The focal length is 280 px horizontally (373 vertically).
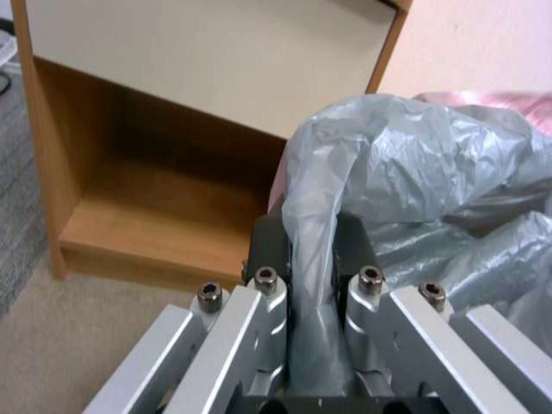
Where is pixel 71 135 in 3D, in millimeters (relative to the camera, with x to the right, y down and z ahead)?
(-293, -76, 398)

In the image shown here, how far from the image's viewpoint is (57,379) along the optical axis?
364mm

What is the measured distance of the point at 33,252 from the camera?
0.457 m

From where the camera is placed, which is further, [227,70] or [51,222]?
[51,222]

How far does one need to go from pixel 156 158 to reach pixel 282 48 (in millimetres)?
387

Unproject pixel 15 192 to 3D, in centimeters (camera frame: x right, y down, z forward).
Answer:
(-48.3, -2.0, 51.4)

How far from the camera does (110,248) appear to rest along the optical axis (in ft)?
1.410

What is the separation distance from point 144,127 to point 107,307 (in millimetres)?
326

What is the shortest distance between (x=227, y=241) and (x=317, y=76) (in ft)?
0.950

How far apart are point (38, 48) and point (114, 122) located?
0.938 feet

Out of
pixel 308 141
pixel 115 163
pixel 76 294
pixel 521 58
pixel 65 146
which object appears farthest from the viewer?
pixel 521 58

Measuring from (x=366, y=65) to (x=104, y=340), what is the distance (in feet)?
1.496

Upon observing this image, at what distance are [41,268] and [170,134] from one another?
12.52 inches

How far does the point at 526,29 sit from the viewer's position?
68.5 centimetres

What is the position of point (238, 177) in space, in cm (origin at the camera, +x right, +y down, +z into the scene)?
(-8.6, -5.1, 65.1)

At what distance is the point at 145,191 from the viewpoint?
526 mm

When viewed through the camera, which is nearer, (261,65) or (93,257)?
(261,65)

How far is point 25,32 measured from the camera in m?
0.282

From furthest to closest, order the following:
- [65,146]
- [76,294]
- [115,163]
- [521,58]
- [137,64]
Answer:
1. [521,58]
2. [115,163]
3. [76,294]
4. [65,146]
5. [137,64]

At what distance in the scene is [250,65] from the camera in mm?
318

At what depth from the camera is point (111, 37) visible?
29.1cm

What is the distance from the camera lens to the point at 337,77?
32.8cm

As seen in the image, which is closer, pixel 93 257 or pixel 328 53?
pixel 328 53
